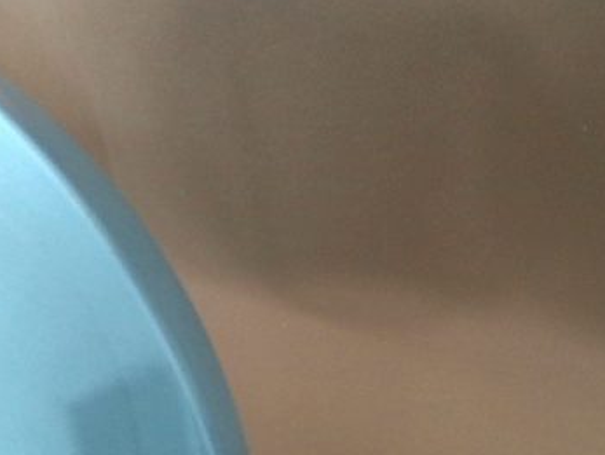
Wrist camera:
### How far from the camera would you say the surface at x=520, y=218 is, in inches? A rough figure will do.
12 inches

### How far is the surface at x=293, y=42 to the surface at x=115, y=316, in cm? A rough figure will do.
23 centimeters

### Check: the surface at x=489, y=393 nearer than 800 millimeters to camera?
yes

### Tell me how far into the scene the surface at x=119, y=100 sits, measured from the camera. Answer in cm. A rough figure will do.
42 centimeters

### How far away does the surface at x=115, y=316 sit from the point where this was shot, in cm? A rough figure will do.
14 centimeters

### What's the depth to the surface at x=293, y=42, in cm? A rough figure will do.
34 centimeters

